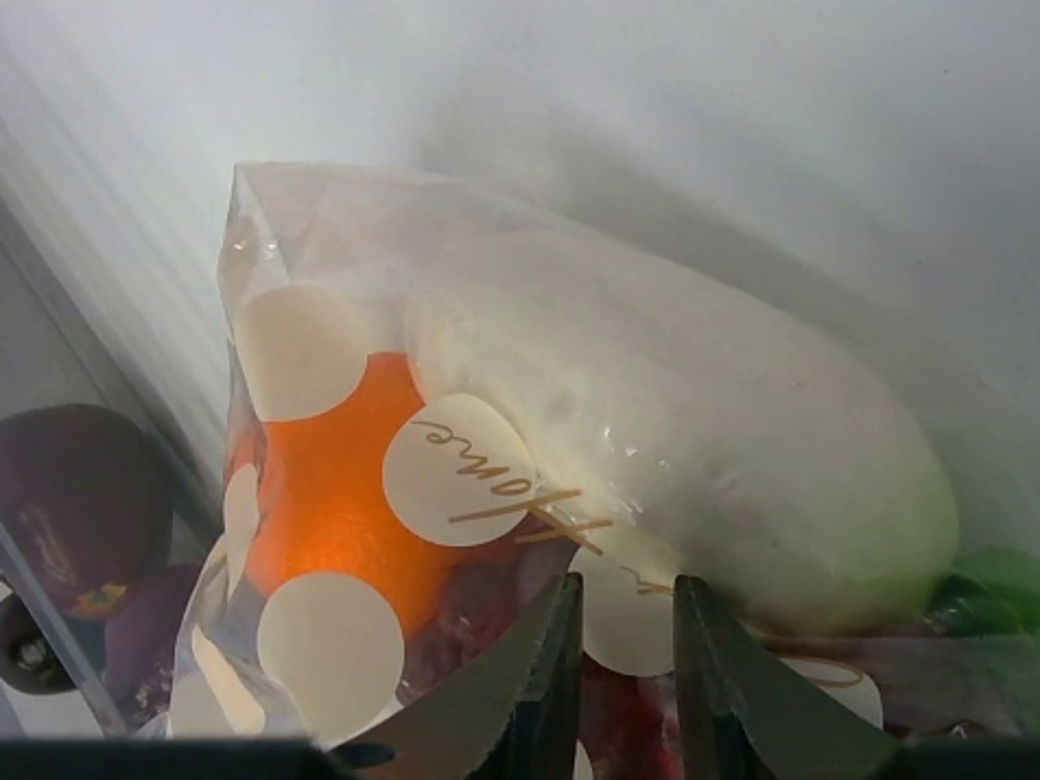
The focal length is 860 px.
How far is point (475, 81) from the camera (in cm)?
21.4
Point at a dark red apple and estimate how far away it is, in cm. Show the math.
Position in the image: (75, 483)
Opposite edges: (32, 412), (137, 578)
Apparent size = sqrt((137 - 32)**2 + (578 - 412)**2) = 196 px
True size ~ 8.2 cm
Depth = focal length * true size / apparent size = 860 * 8.2 / 196 = 36.0 cm
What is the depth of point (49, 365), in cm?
44.7
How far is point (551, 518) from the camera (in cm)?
14.8
